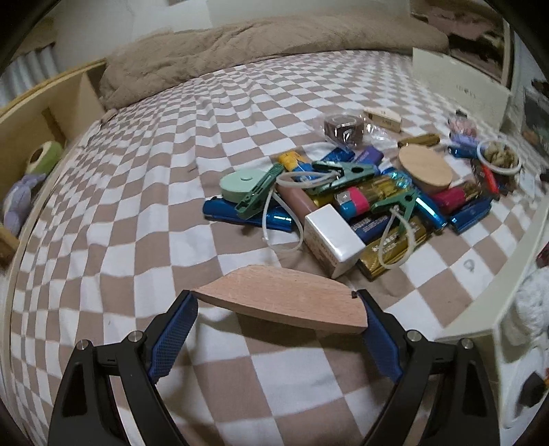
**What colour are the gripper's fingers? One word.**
Black

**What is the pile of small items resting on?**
The pile of small items is on a checked fabric surface.

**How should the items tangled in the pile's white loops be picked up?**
Lift slowly to avoid snagging the loops.

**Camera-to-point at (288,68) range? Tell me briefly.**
Maybe 47.9 centimeters.

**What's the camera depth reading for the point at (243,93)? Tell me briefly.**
38.5 centimeters or so.

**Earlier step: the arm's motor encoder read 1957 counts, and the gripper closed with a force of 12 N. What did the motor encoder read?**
The motor encoder read 1957 counts.

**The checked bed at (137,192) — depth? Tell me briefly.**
Approximately 21.9 centimeters.

